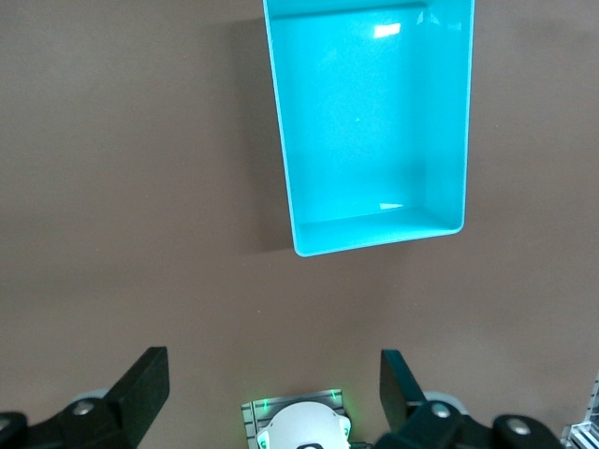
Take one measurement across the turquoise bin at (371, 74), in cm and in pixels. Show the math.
Real size ~ 25.5 cm
Edge pixels: (280, 128), (467, 128)
Size in the image = 467 - 280 = 187 px
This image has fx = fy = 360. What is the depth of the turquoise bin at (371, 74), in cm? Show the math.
Depth = focal length * real size / size in the image = 360 * 25.5 / 187 = 49.1 cm
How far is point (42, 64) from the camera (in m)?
0.466
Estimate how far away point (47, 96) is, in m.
0.479
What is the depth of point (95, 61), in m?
0.472
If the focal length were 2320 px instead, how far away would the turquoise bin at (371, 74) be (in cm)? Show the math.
Depth = focal length * real size / size in the image = 2320 * 25.5 / 187 = 316.4 cm
